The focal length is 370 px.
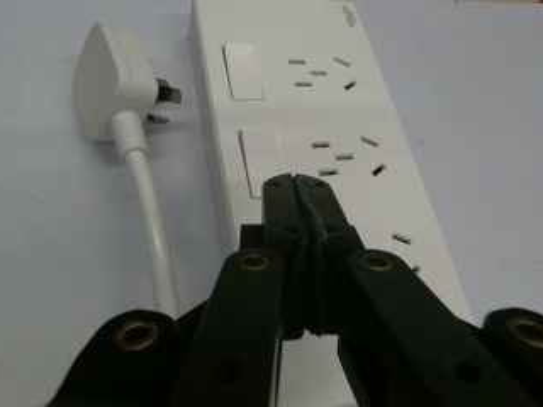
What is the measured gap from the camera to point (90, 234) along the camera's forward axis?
0.140 metres

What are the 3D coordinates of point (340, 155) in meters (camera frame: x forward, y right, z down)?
(0.153, 0.028, -0.020)

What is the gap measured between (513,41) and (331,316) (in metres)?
0.275

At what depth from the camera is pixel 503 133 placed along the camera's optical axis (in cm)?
21.9

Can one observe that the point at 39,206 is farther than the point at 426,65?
No

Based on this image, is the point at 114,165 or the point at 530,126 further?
the point at 530,126

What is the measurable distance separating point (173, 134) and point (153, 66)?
39mm

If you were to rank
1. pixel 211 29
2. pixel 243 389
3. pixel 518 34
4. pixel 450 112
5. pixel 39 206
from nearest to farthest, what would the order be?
pixel 243 389, pixel 39 206, pixel 211 29, pixel 450 112, pixel 518 34

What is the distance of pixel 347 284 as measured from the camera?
0.243 feet

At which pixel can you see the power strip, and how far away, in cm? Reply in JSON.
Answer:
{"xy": [333, 111], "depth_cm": 16.1}

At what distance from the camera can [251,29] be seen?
0.555 feet

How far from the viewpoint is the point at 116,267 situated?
138 millimetres

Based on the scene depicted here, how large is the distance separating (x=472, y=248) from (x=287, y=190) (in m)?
0.127

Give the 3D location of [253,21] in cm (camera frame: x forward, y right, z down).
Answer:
(17.1, -0.8, -8.5)

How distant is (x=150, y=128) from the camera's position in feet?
0.539

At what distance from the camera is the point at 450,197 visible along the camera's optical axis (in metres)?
0.189

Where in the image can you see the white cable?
(155, 226)

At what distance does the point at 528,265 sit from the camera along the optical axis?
18.4cm

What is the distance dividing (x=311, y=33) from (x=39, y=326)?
0.548 feet
